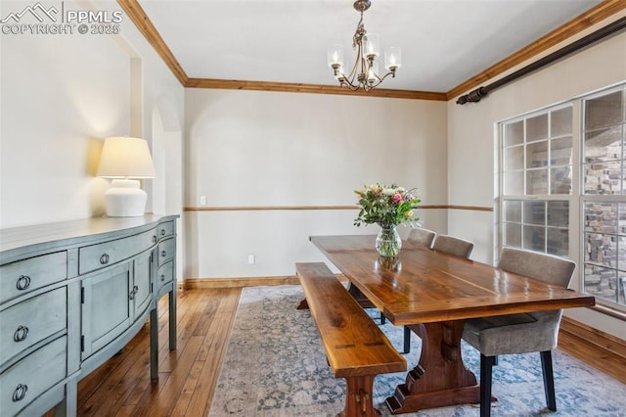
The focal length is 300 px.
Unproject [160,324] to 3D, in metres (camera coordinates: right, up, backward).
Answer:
(-1.36, -1.04, -2.71)

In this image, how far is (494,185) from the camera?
3.49 m

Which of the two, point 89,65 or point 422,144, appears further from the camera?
point 422,144

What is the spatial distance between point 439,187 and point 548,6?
92.7 inches

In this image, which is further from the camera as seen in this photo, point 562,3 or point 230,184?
point 230,184

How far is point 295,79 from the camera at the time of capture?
3.71 meters

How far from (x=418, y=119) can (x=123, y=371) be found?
4.19 metres

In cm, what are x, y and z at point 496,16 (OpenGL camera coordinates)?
(147, 154, -242)

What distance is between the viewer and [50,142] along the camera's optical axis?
1638 millimetres

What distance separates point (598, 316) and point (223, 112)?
13.7 ft

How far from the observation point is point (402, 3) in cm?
224

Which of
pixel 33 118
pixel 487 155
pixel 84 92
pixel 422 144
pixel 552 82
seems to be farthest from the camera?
pixel 422 144

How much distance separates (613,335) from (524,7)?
256 centimetres

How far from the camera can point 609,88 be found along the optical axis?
2314 millimetres

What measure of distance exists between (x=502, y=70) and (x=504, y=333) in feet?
9.87

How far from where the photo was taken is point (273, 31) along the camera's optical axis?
8.64ft

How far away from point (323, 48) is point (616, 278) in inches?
123

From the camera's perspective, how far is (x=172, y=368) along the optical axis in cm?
201

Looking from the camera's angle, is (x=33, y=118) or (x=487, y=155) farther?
(x=487, y=155)

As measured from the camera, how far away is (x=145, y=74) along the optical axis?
101 inches

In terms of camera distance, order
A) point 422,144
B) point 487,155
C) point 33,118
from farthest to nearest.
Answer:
point 422,144
point 487,155
point 33,118

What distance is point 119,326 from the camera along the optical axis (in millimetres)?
1381

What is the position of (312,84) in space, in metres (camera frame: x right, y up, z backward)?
(-0.01, 1.58, -3.86)
